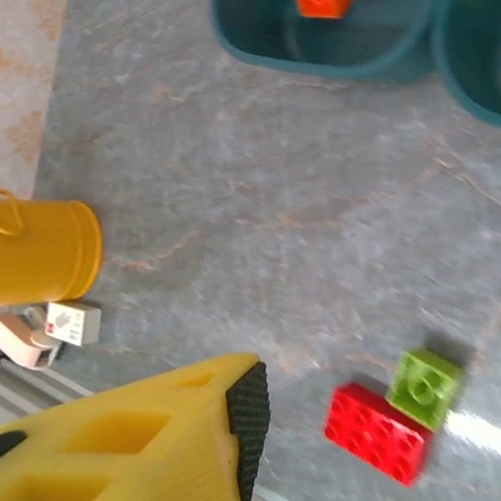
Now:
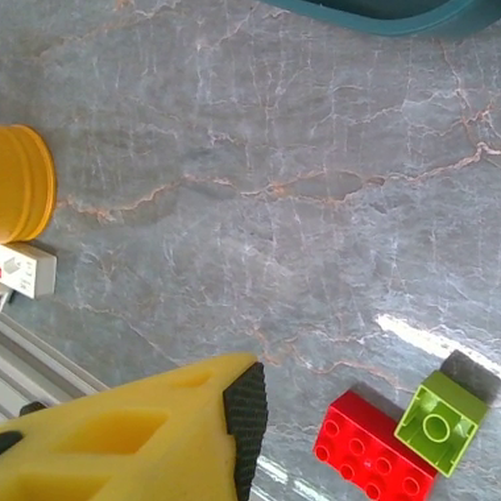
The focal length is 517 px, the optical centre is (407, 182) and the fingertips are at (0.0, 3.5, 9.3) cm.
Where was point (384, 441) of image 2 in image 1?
[381, 413]
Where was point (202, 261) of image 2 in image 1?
[225, 291]
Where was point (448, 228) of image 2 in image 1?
[419, 229]
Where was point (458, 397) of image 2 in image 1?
[438, 365]
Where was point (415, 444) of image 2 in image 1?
[407, 408]
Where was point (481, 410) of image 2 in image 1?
[458, 375]
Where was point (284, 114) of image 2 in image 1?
[288, 160]
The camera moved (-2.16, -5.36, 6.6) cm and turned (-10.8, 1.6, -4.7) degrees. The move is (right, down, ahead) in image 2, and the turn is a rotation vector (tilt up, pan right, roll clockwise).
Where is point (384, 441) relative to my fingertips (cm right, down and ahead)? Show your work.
In image 1: (381, 413)
Lens distortion: small
Corrected for the turn = (381, 413) rotated by (10.8, -1.6, 4.7) degrees = (355, 301)
Shift in y = 301 - 441 = -140 px
Pixels from centre = 301 - 182 = 119 px
Depth = (focal length × move down - pixels from centre × move ahead) / shift = (517 × (-5.36) - 119 × 6.6) / (-140) = (-2771.12 - 785.4) / (-140) = -3556.52 / (-140) = 25.4 cm
Right of the camera = (x - centre x) × depth / focal length = (384 - 407) × 25.4 / 517 = -1.1 cm
Down from the camera = (y - centre y) × depth / focal length = (441 - 182) × 25.4 / 517 = 12.7 cm
From the fingertips = (right, down, depth) - fingertips = (-1.1, 12.7, 25.4) - (0.0, 3.5, 9.3) = (-1.1, 9.2, 16.1) cm
Between the fingers? no
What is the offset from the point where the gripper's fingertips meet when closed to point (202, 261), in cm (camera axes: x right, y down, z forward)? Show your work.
In image 1: (225, 291)
Lens distortion: small
Corrected for the turn = (225, 291) rotated by (10.8, -1.6, 4.7) degrees = (208, 177)
Shift in y = 177 - 261 = -84 px
Pixels from centre = 177 - 182 = -5 px
Depth = (focal length × move down - pixels from centre × move ahead) / shift = (517 × (-5.36) - (-5) × 6.6) / (-84) = (-2771.12 - (-33)) / (-84) = -2738.12 / (-84) = 32.6 cm
Right of the camera = (x - centre x) × depth / focal length = (202 - 407) × 32.6 / 517 = -12.9 cm
Down from the camera = (y - centre y) × depth / focal length = (261 - 182) × 32.6 / 517 = 5.0 cm
From the fingertips = (right, down, depth) - fingertips = (-12.9, 5.0, 32.6) - (0.0, 3.5, 9.3) = (-12.9, 1.5, 23.3) cm
Between the fingers? no
